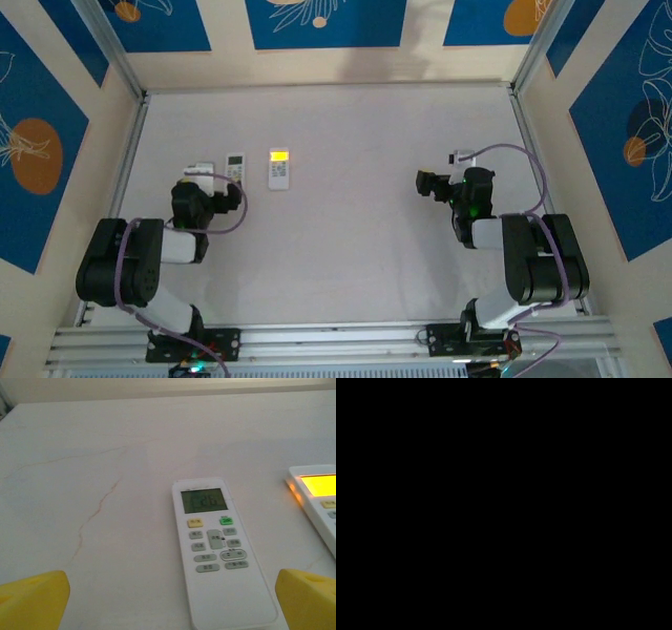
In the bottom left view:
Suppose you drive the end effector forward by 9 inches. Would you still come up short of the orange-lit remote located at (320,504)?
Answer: No
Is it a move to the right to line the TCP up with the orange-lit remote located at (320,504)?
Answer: Yes
